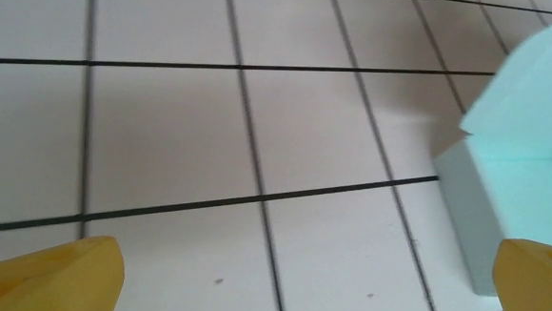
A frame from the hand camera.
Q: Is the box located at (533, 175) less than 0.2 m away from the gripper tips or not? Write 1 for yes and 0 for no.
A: 0
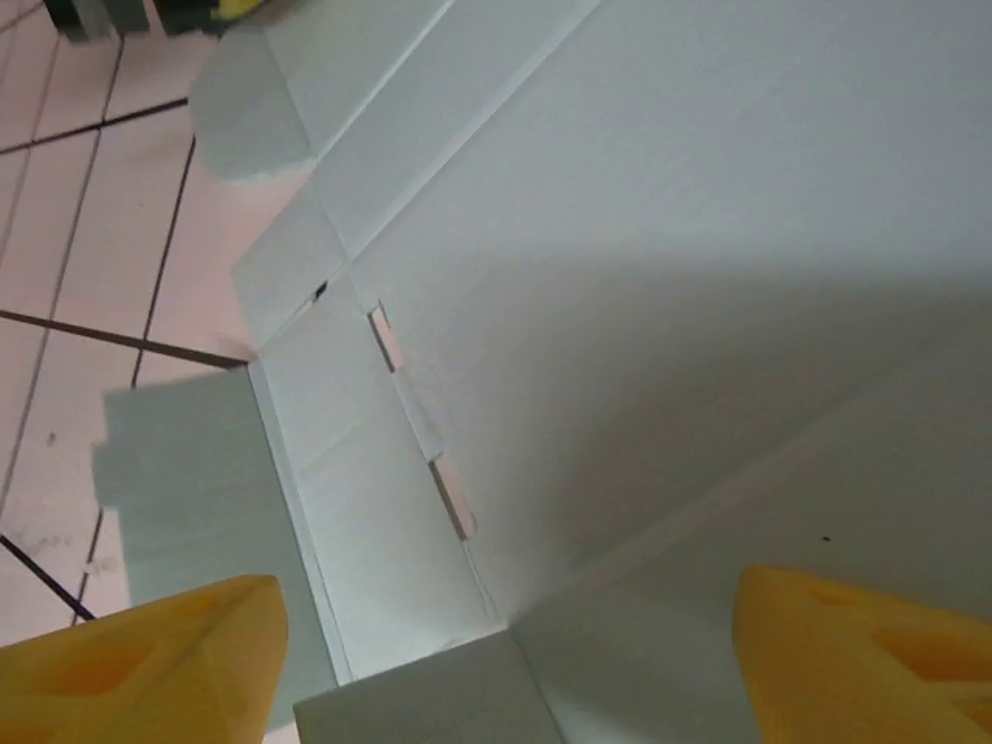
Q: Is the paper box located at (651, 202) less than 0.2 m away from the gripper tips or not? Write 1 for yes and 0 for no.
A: 1
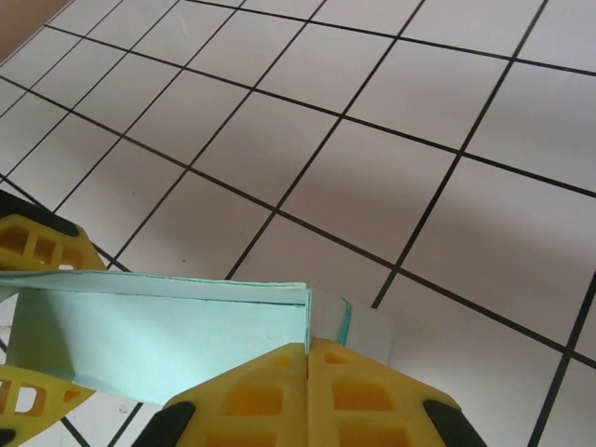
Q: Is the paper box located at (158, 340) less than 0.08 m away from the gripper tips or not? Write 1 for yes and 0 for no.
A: 1
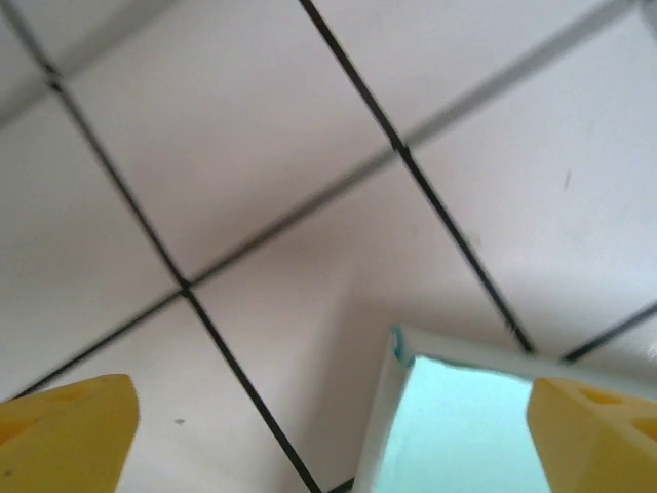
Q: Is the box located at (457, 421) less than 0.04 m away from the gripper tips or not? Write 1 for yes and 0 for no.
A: 0
